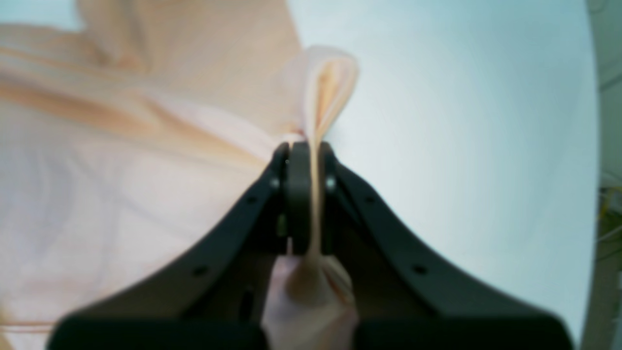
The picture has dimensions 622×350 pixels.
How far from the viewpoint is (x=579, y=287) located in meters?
0.199

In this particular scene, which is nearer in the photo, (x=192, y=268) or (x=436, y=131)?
(x=192, y=268)

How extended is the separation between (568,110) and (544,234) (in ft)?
0.406

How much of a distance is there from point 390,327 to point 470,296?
0.077 feet

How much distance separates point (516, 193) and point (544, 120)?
0.080 m

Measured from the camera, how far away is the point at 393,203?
8.35 inches

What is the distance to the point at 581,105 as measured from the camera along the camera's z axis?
0.246 meters

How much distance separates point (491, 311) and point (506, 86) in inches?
10.69

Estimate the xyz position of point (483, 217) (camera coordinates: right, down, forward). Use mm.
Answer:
(137, 33, 211)

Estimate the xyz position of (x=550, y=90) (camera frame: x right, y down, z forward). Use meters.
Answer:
(0.225, -0.080, 0.249)

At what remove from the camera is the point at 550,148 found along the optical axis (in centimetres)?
23.2

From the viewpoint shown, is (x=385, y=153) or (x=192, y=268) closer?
(x=192, y=268)

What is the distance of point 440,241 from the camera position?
20.4 cm

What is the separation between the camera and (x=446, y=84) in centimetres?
24.4

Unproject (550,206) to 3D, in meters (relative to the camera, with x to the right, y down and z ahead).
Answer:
(0.196, 0.026, 0.216)

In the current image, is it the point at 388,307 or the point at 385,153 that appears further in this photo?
the point at 385,153

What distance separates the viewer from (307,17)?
0.839 ft

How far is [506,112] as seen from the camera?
240 mm

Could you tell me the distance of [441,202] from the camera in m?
0.214

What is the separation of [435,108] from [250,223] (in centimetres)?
21.9

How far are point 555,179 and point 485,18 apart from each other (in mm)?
172
